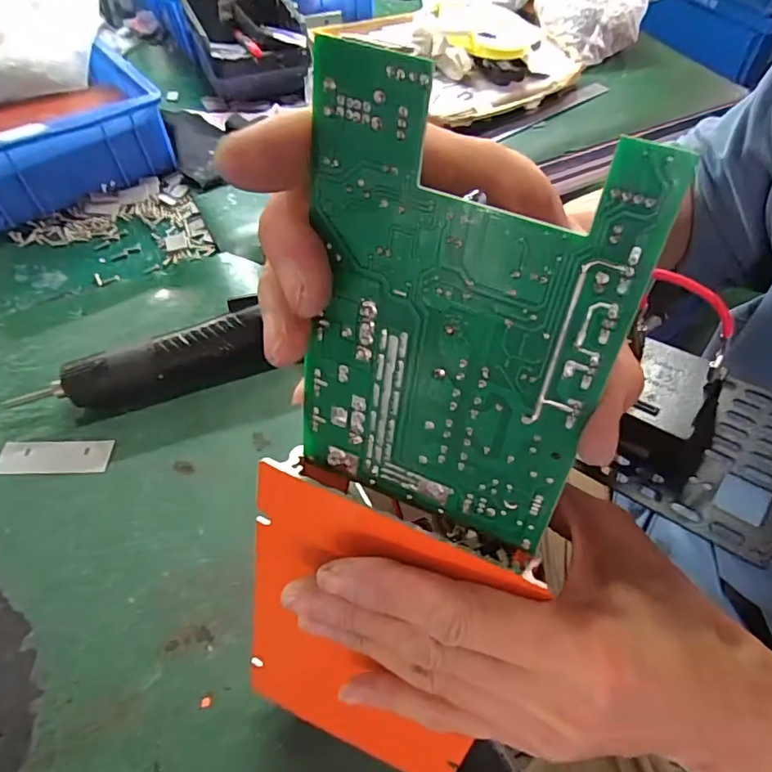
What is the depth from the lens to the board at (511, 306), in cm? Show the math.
Opposite edges: (628, 136), (488, 537)
True span across the view: about 11.9 cm
Apparent span = sqrt((628 - 488)^2 + (537 - 136)^2) = 425 px
Focal length: about 530 px
Depth = focal length * true span / apparent span = 530 * 11.9 / 425 = 14.8 cm
